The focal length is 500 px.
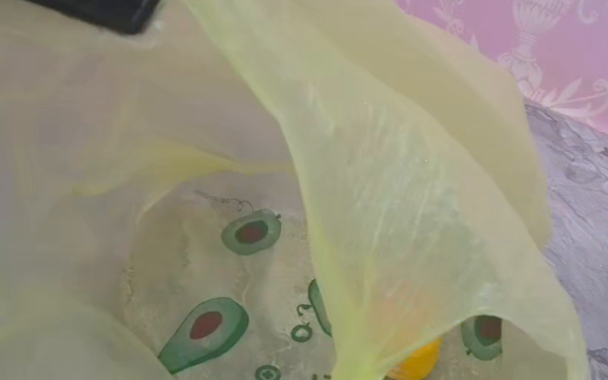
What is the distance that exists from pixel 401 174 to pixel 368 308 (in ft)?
0.145

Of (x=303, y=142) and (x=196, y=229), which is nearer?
(x=303, y=142)

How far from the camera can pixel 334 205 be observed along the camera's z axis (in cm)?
16.1

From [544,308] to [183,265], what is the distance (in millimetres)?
287

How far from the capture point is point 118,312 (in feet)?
1.162

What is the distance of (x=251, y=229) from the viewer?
0.423 meters

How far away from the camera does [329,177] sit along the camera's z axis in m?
0.159

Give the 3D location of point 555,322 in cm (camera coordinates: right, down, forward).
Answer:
(9.4, 4.6, 17.1)

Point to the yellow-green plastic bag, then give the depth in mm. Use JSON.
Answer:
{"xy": [397, 162], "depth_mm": 160}

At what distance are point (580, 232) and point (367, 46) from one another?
34.0cm

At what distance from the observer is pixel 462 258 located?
163mm

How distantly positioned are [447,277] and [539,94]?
53.7 cm

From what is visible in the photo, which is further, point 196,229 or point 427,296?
point 196,229

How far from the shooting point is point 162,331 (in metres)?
0.347

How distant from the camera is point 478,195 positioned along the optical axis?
171mm

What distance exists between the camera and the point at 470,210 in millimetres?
164

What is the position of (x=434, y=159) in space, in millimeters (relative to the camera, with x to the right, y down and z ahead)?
(44, -9, 163)
